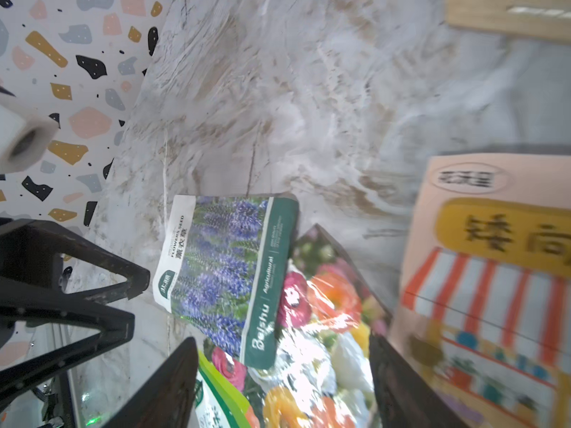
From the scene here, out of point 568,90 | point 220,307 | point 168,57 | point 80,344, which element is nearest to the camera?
point 568,90

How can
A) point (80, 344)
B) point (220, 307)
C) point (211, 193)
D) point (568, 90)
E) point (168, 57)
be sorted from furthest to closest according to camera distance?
point (168, 57), point (211, 193), point (220, 307), point (80, 344), point (568, 90)

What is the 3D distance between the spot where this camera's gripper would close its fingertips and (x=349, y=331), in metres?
0.054

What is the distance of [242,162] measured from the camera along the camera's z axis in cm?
21.5

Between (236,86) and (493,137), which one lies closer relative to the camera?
(493,137)

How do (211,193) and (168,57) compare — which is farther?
(168,57)

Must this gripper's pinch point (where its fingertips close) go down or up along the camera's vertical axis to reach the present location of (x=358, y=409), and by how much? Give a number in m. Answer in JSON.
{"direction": "down", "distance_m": 0.044}

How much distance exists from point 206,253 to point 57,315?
0.375 feet

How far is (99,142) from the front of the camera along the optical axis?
47.1cm

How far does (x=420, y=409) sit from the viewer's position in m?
0.063

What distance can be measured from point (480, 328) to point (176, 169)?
0.957ft

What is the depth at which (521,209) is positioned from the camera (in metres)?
0.097

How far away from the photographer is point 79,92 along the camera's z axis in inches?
16.70

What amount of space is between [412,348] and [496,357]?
0.098 feet

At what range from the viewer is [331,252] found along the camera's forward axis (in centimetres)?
14.9

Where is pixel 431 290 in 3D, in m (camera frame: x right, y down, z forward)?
(0.067, 0.033, 0.111)

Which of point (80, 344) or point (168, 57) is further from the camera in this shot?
point (168, 57)

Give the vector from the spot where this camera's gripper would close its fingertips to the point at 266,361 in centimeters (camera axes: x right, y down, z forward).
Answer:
(-1.2, 4.0, 6.2)

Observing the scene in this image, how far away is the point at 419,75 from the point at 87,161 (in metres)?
0.574

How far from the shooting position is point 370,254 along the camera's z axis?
137mm

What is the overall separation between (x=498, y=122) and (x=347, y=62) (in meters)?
0.099

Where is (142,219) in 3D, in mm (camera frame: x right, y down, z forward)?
(-185, 7, 310)

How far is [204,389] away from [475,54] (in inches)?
10.59

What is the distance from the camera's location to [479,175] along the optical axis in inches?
4.21

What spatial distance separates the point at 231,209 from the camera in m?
0.211

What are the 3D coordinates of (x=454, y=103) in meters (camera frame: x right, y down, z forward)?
(0.088, -0.054, 0.126)

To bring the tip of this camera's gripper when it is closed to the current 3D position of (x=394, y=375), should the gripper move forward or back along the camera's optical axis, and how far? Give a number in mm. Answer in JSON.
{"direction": "back", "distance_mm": 20}
